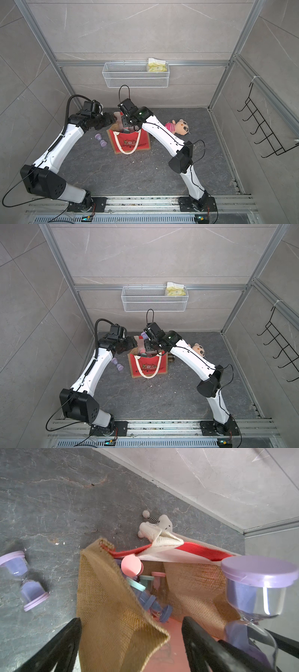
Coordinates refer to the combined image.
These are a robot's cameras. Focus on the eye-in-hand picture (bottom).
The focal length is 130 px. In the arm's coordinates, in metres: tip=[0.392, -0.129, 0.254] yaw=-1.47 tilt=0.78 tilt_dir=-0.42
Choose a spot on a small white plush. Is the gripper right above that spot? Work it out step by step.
Small white plush: at (165, 523)
Spot straight below the gripper: (88, 594)
Error right in the picture ≈ 0.204 m
Error up in the picture ≈ 0.194 m
Picture right, in the arm's axes = (cos(yaw), sin(yaw)) = (cos(-1.47), sin(-1.47)) = (0.101, -0.995)
Picture up, in the arm's axes = (-sin(yaw), cos(yaw)) = (0.995, 0.101)
Move = error right × picture right + error up × picture up = 0.204 × (0.101, -0.995) + 0.194 × (0.995, 0.101) = (0.214, -0.183) m
Goal = tip + move = (0.392, -0.129) + (0.214, -0.183) = (0.606, -0.312) m
Distance to move = √(0.214² + (-0.183)²) = 0.282 m
Lined up (within 0.02 m)? 0.282 ≥ 0.02, so no
